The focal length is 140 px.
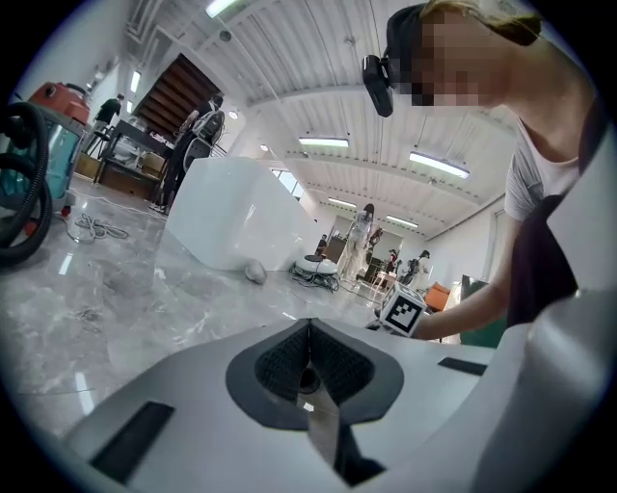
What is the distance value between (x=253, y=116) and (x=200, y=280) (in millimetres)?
4110

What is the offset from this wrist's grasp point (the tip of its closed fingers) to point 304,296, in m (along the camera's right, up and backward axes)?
(-0.023, -0.230, -0.704)

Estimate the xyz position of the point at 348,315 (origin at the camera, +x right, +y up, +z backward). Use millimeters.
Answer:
(232, -383, -754)

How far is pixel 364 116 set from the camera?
206.2 centimetres

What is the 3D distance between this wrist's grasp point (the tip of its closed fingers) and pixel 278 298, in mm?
562

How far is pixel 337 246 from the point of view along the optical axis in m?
3.058

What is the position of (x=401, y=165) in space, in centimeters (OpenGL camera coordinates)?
(220.5, 191.5, -278.5)

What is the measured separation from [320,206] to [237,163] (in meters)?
5.767

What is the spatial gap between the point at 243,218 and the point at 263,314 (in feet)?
1.490

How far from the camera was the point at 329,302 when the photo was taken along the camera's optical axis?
0.862 meters

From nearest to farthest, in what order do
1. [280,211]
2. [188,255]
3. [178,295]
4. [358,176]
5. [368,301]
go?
[178,295]
[188,255]
[280,211]
[368,301]
[358,176]

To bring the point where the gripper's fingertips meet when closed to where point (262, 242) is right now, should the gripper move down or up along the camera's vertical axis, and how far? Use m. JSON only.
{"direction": "up", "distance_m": 0.083}

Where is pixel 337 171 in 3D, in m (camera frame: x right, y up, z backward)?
(0.976, 2.370, -4.234)

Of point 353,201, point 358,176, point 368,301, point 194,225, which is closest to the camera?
point 194,225

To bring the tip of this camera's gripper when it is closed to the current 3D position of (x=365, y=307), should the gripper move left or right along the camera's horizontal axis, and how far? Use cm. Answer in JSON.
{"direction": "right", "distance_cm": 46.6}

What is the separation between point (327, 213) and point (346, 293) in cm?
503.6

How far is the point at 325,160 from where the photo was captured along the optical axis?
3662 millimetres

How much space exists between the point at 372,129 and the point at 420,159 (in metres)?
1.090

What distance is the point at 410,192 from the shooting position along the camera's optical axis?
3494 millimetres

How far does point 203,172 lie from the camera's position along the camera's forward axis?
744 mm

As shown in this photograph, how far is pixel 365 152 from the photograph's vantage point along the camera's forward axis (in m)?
2.974

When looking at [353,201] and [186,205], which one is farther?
[353,201]

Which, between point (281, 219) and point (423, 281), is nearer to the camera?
point (281, 219)

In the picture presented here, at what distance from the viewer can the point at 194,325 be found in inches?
10.04

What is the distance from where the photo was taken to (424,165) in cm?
240.8

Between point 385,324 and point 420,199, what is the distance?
4.862 m
